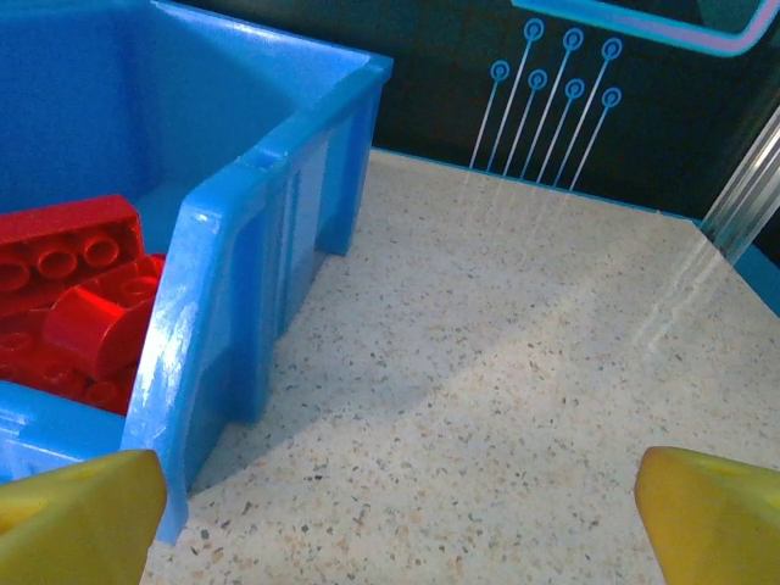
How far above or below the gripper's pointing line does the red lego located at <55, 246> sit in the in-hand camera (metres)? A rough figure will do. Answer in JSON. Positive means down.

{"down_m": -0.01}

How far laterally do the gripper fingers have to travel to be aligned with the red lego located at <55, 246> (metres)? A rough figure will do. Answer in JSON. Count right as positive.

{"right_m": -0.13}

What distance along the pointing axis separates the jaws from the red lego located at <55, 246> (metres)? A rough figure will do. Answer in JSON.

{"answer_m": 0.10}

